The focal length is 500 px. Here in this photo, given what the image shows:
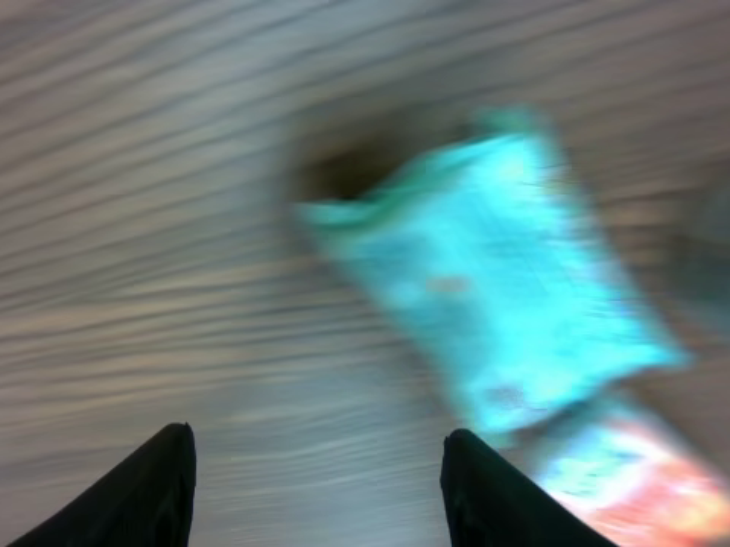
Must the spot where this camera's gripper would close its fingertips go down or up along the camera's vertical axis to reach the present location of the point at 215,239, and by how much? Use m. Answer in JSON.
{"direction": "up", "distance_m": 0.048}

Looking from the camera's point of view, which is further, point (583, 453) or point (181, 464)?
point (583, 453)

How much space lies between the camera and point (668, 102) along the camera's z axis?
0.185 metres

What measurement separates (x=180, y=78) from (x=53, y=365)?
13.1cm

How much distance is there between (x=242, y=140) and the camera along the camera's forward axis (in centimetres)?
17.5

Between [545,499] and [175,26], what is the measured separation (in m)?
0.171

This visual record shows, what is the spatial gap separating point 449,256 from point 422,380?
69 mm

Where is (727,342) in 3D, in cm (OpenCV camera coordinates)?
(15.4, 3.0, 22.3)

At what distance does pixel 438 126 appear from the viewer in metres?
0.180

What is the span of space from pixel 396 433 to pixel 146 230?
13.8 centimetres

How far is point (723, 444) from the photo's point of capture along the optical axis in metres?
0.241

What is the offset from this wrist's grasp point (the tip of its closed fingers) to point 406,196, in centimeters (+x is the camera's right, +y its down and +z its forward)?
(2.2, -6.0, 7.0)

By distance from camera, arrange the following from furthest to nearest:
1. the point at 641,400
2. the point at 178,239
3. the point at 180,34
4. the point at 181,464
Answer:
the point at 641,400 → the point at 178,239 → the point at 180,34 → the point at 181,464

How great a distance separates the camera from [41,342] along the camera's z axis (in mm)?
195

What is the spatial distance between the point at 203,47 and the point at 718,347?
24.1 cm

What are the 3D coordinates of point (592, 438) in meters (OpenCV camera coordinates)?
(0.096, 0.070, 0.217)

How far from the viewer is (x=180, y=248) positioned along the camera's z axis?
18.7cm

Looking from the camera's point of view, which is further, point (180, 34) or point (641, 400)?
point (641, 400)

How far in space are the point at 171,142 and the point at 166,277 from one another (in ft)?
0.173

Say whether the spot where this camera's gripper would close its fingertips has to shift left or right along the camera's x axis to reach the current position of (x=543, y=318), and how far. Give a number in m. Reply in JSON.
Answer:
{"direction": "right", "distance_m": 0.072}

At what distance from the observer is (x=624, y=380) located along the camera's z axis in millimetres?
225

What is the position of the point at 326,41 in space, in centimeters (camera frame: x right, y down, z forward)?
(-1.3, -7.9, 16.7)

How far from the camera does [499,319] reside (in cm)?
18.1

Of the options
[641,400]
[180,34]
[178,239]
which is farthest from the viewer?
[641,400]

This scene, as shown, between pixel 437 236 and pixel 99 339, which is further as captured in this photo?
pixel 99 339

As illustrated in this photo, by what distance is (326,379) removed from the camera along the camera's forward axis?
0.212 metres

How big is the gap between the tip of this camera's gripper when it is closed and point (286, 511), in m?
0.165
